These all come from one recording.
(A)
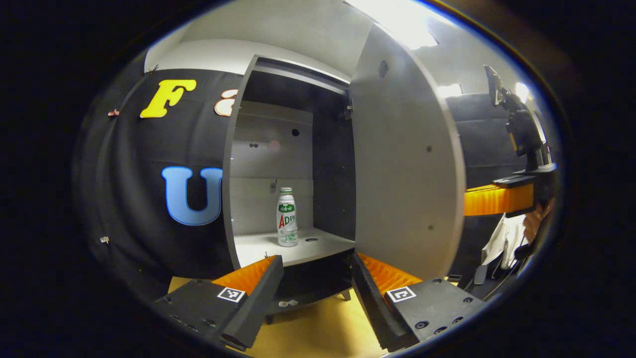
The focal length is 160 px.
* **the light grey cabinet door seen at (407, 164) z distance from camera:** 293 mm.
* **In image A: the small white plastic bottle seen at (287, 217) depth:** 455 mm.
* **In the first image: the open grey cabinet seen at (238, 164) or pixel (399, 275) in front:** Pixel (399, 275).
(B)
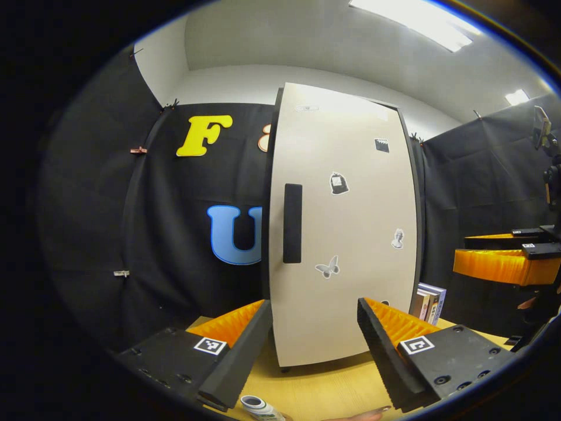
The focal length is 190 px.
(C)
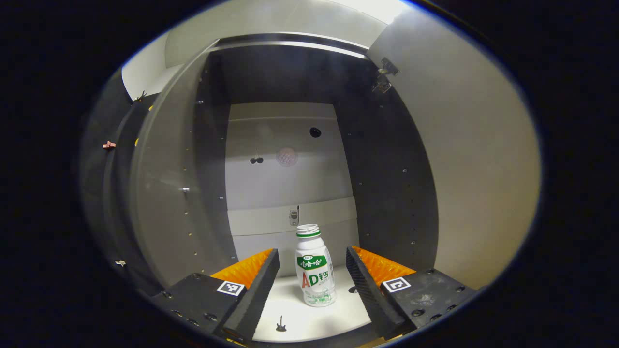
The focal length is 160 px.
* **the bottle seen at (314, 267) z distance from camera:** 203 mm.
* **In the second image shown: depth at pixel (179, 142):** 914 mm.
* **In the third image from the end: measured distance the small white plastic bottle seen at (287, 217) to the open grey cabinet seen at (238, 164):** 310 mm.
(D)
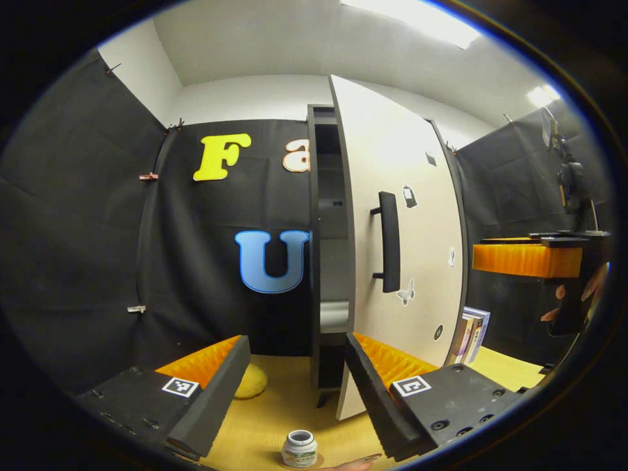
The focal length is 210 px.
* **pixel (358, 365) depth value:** 113 mm.
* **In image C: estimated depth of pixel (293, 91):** 408 mm.
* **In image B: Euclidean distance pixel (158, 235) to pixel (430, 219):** 1726 mm.
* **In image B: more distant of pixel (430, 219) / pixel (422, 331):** Pixel (430, 219).
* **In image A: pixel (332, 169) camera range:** 583 mm.
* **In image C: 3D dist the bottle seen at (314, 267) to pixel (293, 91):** 504 mm.
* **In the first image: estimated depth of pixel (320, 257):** 404 mm.
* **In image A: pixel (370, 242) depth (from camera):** 388 mm.
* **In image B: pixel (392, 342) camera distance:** 66 mm.
